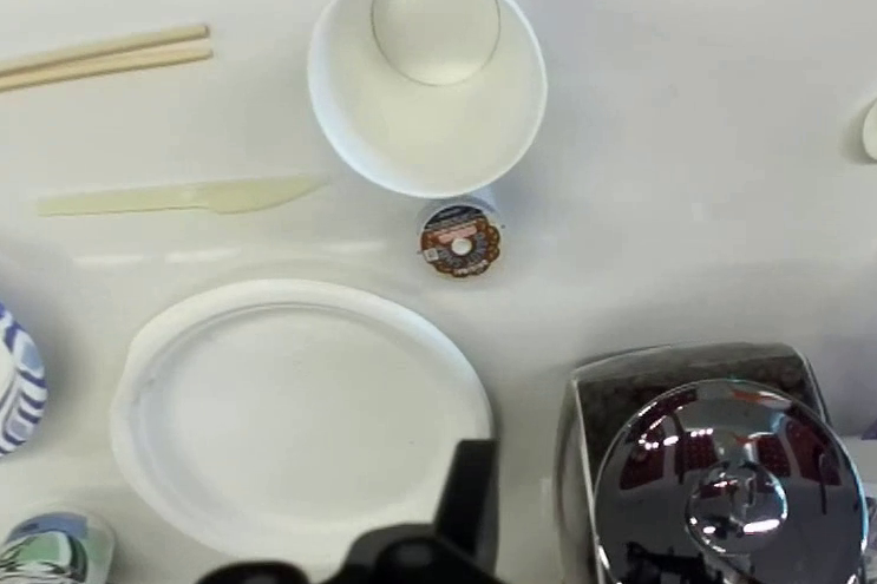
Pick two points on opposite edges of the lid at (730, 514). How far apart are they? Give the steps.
Real size ≈ 13.6 cm
Edge pixels: (595, 514), (865, 514)
Size in the image = 865 - 595 = 270 px
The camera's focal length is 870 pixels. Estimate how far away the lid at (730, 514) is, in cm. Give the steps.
Distance from the camera = focal length × real size / size in the image = 870 × 13.6 / 270 = 43.8 cm
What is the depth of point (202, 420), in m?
0.530
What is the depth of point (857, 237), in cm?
50.2
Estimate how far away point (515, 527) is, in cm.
61.1
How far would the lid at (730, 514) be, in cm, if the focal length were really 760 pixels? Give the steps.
Distance from the camera = focal length × real size / size in the image = 760 × 13.6 / 270 = 38.3 cm
